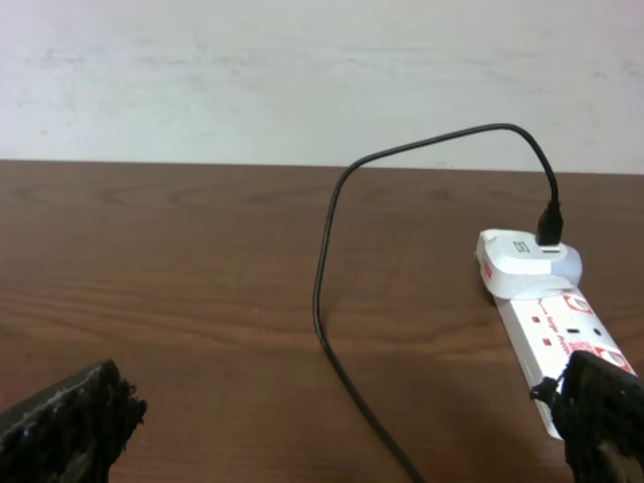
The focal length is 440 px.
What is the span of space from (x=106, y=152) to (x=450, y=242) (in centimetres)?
50.6

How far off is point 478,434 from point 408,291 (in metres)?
0.14

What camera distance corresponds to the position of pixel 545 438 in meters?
0.25

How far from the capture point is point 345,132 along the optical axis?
590 mm

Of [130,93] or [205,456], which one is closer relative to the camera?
[205,456]

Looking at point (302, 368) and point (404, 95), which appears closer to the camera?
point (302, 368)

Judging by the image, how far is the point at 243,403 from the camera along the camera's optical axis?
0.28m

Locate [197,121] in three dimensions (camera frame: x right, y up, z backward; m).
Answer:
(-0.170, 0.165, -0.602)

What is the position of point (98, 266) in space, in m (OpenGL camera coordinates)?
(-0.213, -0.024, -0.420)

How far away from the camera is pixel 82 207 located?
0.53 meters

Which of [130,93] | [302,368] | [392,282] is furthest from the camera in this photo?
[130,93]

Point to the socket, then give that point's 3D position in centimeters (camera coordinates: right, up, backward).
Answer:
[553, 315], at (16.6, -5.3, -30.6)

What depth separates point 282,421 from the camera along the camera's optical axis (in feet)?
0.89

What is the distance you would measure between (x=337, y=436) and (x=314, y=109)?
0.43 meters

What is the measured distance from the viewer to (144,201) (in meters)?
0.53

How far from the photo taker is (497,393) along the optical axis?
0.28 meters

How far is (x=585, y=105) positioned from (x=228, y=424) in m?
0.55

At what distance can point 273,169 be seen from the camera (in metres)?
0.60
